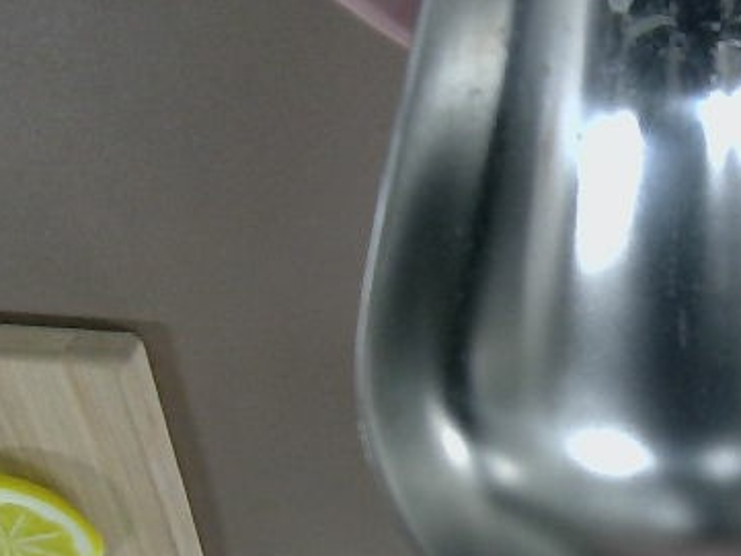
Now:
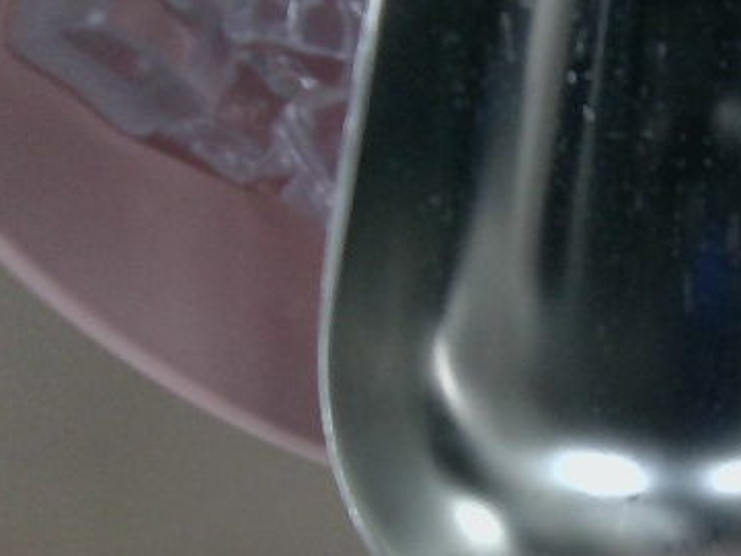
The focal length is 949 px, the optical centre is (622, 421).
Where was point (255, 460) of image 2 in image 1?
[337, 216]
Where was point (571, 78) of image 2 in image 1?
moved
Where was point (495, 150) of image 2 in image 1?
moved
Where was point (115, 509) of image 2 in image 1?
[212, 260]
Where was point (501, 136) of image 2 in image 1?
moved
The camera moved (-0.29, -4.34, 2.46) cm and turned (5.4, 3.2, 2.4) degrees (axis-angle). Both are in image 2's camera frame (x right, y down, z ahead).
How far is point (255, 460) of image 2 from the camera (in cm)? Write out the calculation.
Same point in image 1: (337, 216)
Lens distortion: small
With the camera's turn undone = (337, 216) rotated by (-5.4, -3.2, -2.4) degrees = (276, 318)
Disparity in y = 318 - 460 = -142 px
Pixels from centre = 318 - 421 = -103 px
Depth = (focal length * move down - pixels from centre * move ahead) / disparity = (949 * (-4.34) - (-103) * 2.46) / (-142) = (-4118.66 - (-253.38)) / (-142) = -3865.28 / (-142) = 27.2 cm
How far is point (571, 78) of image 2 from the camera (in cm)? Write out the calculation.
Same point in image 1: it moved, so can't triangulate
Depth by eye: about 8.9 cm
